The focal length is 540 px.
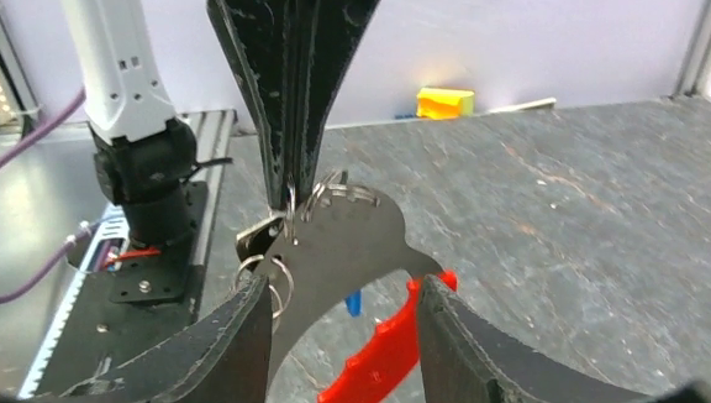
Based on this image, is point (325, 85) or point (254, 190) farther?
point (254, 190)

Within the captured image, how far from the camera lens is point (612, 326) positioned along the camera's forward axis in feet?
1.48

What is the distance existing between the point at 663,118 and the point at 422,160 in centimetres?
35.6

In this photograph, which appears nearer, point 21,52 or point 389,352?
point 389,352

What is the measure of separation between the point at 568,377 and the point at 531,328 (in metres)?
0.40

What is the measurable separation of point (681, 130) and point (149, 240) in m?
0.68

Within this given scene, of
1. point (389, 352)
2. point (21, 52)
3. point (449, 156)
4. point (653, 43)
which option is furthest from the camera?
point (653, 43)

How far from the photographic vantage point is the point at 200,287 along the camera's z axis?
50.9 cm

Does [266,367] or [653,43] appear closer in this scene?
[266,367]

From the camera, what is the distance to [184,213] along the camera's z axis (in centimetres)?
54.8

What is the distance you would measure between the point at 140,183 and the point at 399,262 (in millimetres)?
354

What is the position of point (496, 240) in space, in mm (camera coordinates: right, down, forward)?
(145, 40, 550)

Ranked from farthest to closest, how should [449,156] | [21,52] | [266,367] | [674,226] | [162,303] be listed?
[21,52]
[449,156]
[674,226]
[162,303]
[266,367]

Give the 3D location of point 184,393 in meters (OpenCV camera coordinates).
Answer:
(-0.023, 0.026, 0.070)

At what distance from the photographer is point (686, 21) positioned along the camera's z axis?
814 millimetres

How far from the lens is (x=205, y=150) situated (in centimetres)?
73.3

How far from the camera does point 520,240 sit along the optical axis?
54.8 cm

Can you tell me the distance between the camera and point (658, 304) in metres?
0.47

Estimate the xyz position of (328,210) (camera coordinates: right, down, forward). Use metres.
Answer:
(-0.009, 0.003, 0.184)

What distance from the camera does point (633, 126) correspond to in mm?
733

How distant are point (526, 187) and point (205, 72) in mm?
487

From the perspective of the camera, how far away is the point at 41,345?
0.46 m

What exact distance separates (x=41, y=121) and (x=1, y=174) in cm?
13.2
